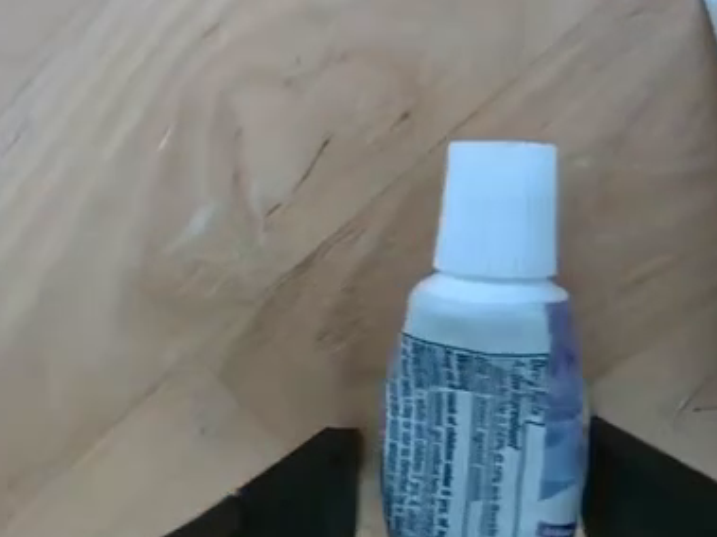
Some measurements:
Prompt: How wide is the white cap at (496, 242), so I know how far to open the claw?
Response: 1.5 cm

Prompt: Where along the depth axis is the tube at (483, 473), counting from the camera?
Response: 8.1 cm

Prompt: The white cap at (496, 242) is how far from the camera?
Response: 7.9 cm

